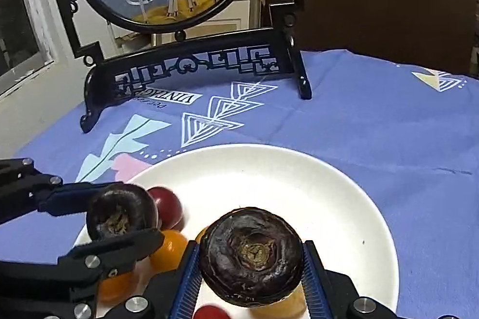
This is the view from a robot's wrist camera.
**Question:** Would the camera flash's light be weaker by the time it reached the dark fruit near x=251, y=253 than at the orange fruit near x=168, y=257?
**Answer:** no

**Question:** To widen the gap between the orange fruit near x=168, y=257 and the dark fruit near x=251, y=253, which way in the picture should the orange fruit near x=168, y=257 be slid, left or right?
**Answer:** left

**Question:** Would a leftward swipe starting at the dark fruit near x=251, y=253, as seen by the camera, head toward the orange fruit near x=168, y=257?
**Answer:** yes

